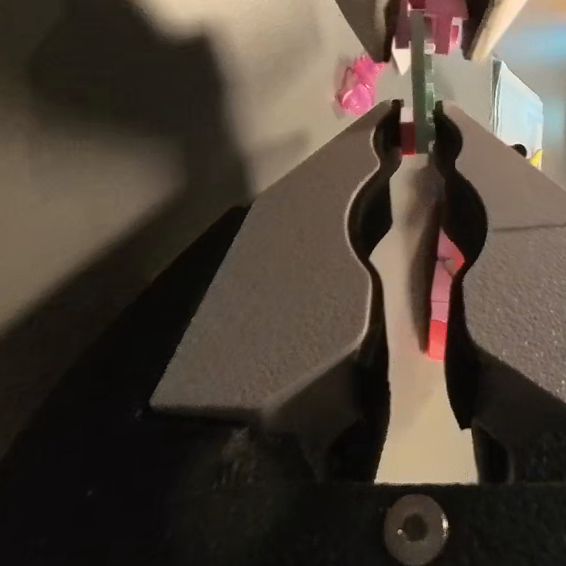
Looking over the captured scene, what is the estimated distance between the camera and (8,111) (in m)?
0.089

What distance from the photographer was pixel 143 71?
104 millimetres

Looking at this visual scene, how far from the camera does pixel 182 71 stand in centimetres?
11.0

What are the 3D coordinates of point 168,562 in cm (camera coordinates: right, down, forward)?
(-0.9, 2.3, 5.9)

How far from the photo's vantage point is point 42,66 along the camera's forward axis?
0.090 metres

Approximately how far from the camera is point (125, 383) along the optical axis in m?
0.079

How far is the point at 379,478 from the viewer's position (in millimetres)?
200

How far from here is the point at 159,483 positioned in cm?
6.9

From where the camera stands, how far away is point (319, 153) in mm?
111

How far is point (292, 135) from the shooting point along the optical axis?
13.9 cm

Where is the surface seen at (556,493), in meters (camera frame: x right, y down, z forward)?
(0.027, 0.020, 0.054)
